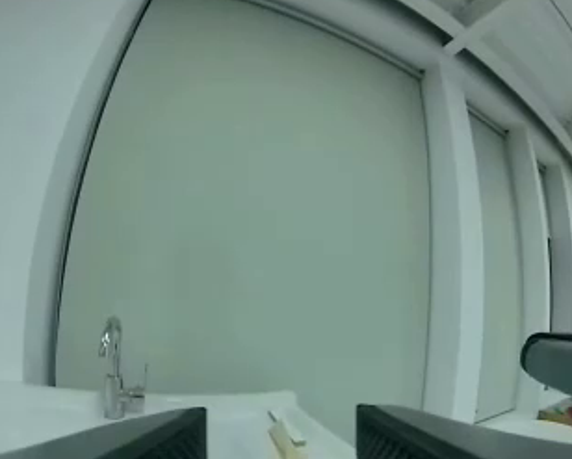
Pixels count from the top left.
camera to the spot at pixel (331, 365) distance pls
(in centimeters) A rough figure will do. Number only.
94
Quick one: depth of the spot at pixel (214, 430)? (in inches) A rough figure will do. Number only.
23
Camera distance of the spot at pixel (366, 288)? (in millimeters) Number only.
1071
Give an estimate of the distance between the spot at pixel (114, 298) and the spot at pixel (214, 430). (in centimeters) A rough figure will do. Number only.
47
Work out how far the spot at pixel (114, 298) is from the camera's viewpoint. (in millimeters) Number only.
736
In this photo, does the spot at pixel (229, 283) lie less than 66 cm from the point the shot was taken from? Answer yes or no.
no
